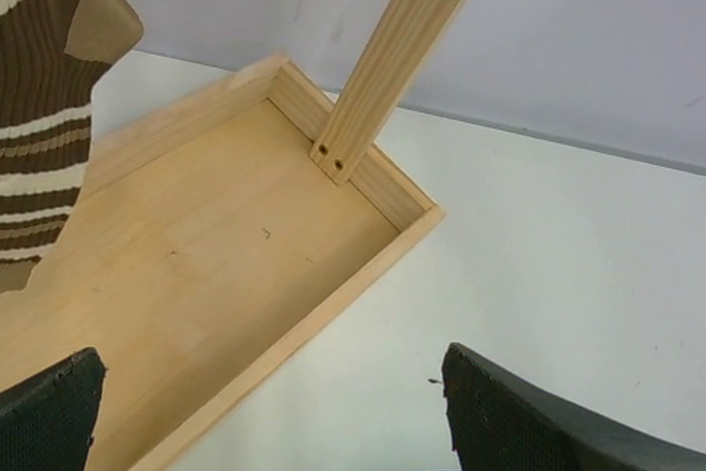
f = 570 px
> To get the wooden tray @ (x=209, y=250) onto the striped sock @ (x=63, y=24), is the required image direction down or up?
Up
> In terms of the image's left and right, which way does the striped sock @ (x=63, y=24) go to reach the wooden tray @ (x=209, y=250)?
Right
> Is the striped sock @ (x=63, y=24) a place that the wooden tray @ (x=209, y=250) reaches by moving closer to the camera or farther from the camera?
Closer
